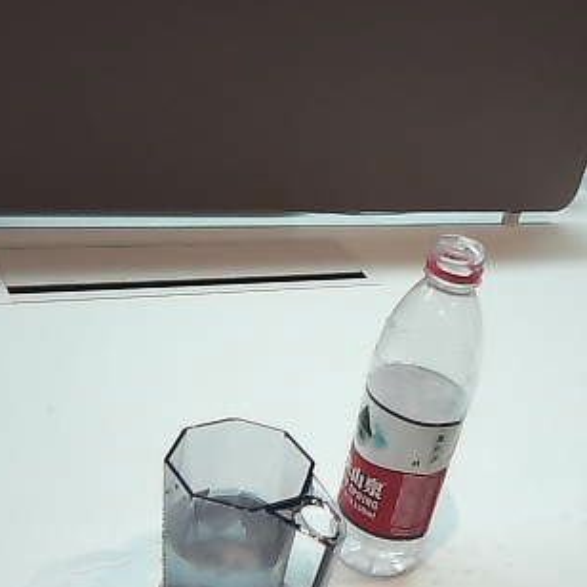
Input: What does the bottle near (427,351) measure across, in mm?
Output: Somewhere near 61 millimetres.
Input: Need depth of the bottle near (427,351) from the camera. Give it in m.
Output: Estimated at 0.488 metres.
